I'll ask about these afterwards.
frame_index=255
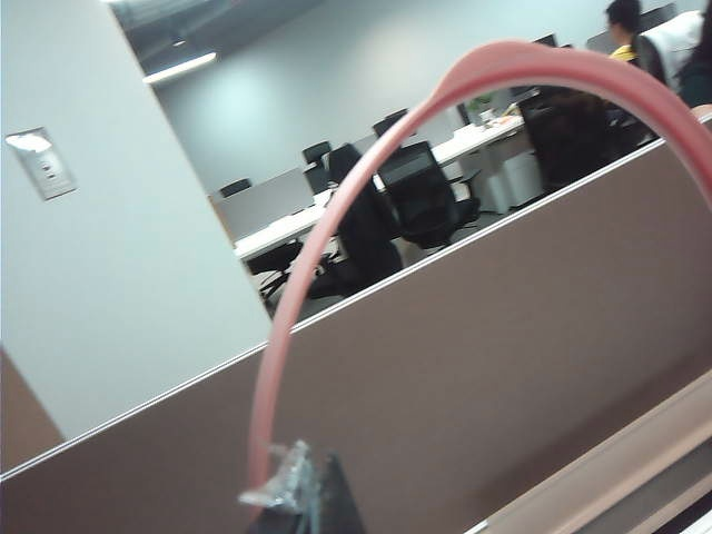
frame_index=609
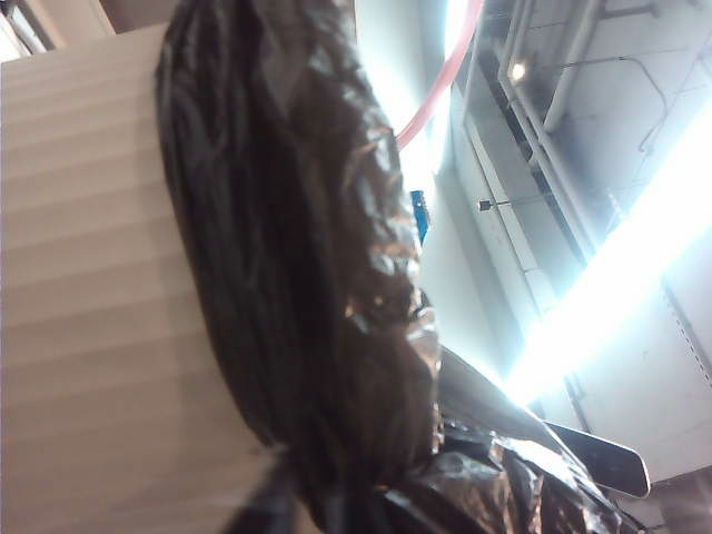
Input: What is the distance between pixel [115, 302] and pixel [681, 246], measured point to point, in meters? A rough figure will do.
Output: 3.0
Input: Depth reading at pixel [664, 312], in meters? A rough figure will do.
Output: 2.9
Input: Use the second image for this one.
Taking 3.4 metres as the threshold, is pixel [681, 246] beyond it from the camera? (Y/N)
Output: N
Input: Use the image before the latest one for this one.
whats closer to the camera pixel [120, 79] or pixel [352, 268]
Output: pixel [120, 79]
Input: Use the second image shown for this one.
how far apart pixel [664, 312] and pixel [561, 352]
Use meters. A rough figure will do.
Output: 1.3
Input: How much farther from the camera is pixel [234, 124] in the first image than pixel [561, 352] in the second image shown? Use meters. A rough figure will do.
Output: 1.1
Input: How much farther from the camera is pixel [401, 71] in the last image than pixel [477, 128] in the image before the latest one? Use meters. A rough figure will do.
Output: 1.6
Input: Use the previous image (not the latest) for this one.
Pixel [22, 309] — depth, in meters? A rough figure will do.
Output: 1.6
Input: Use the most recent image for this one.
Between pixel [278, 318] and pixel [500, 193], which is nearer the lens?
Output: pixel [278, 318]
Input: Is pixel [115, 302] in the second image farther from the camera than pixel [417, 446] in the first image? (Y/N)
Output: N
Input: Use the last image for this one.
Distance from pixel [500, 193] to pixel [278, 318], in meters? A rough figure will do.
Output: 5.5
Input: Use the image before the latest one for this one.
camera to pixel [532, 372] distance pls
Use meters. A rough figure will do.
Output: 0.6
